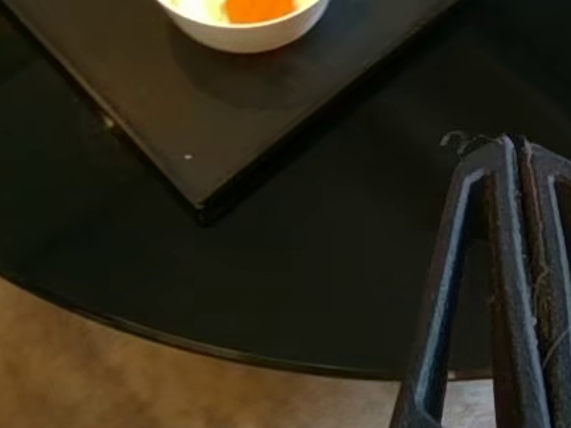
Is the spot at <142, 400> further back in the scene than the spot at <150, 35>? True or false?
True

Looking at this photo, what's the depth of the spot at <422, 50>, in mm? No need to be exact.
506 millimeters

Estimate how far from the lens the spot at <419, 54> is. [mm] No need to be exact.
505 millimeters

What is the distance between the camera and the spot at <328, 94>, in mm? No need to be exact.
486 millimeters

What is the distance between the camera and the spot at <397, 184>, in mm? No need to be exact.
473 millimeters

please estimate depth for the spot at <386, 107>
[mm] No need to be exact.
492 millimeters

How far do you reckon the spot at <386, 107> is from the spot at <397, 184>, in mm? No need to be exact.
49 millimeters

